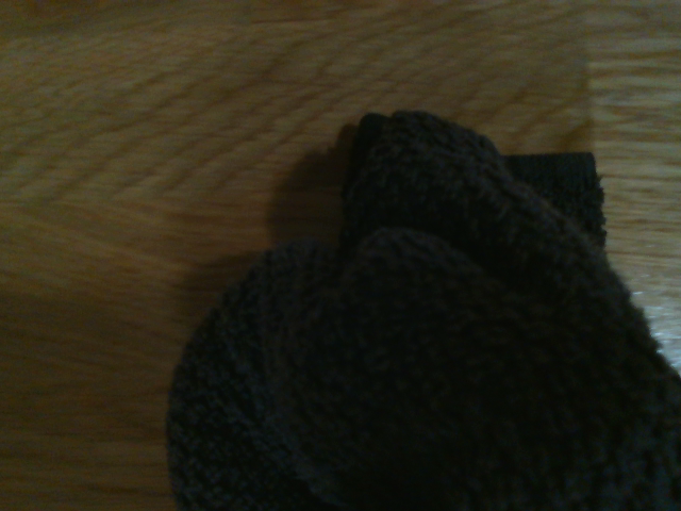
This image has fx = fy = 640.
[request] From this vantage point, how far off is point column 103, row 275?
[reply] Around 18.4cm
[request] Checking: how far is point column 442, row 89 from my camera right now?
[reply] Around 19.1cm
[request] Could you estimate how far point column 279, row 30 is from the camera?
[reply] Around 19.4cm
